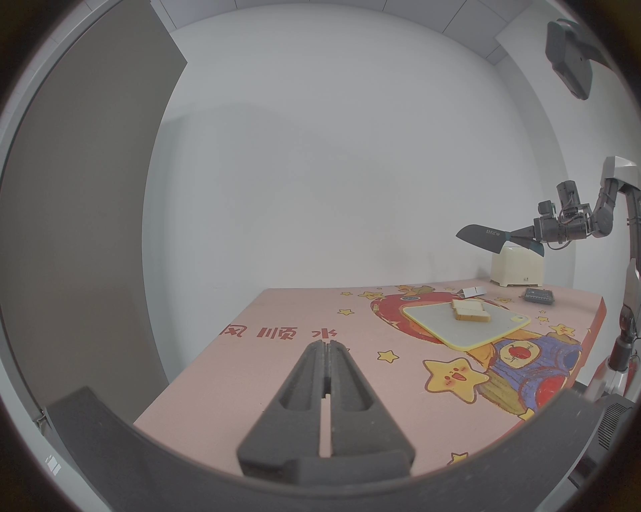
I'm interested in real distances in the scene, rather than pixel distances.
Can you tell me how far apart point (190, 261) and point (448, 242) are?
1.06m

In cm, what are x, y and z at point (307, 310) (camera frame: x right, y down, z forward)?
(-3.5, 12.9, 39.8)

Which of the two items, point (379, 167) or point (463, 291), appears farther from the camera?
point (379, 167)

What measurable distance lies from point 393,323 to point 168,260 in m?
0.80

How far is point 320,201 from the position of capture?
61.3 cm

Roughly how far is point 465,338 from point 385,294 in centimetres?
30.5

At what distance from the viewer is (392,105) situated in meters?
0.62

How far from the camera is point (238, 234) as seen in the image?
0.59 meters

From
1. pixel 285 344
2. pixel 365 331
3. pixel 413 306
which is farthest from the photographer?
pixel 413 306

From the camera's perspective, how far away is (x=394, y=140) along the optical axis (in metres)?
0.62

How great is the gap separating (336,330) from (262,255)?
404 mm

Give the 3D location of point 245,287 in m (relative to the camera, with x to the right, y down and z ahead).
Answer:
(-0.277, 0.117, 0.594)

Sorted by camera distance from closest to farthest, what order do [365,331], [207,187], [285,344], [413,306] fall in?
[285,344], [365,331], [413,306], [207,187]

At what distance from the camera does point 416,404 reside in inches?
4.85

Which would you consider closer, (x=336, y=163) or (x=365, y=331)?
(x=365, y=331)

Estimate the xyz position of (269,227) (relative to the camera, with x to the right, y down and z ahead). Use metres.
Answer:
(-0.188, -0.099, 0.598)

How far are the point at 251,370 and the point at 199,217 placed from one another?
609 millimetres

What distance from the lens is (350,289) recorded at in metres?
0.59

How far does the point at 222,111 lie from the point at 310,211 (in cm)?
59.5

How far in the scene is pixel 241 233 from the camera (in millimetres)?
587

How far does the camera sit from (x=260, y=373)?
0.579 ft

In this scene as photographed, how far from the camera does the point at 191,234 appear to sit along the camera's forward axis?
56.7cm

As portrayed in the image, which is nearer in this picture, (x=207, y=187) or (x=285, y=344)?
(x=285, y=344)
